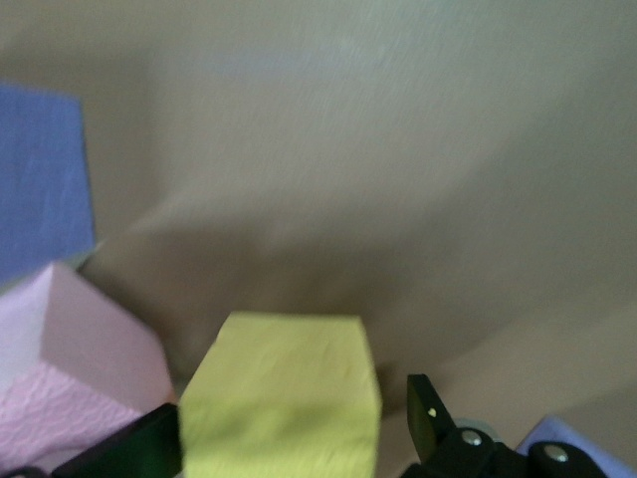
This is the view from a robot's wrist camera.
If x runs from the photo's left edge rightward, is the yellow block @ (280, 402)'s x minus the purple block @ (551, 428)'s x positive?
Answer: no
A gripper starting at the camera moves straight at a fixed speed. Which of the yellow block @ (280, 402) or the purple block @ (551, 428) takes less time to reach?
Answer: the yellow block
To set a cup down right next to the purple block @ (551, 428), which side of the image should it go on, left or right?
Answer: right
In 'from the camera, the yellow block @ (280, 402) is on the ___ of the pink block @ (85, 370)', which option is incorrect, left or right?
Answer: left
If the gripper moved sideways into the pink block @ (85, 370), which side of the gripper, right or left, would trail behind the contact, as the camera sees it?
Answer: right
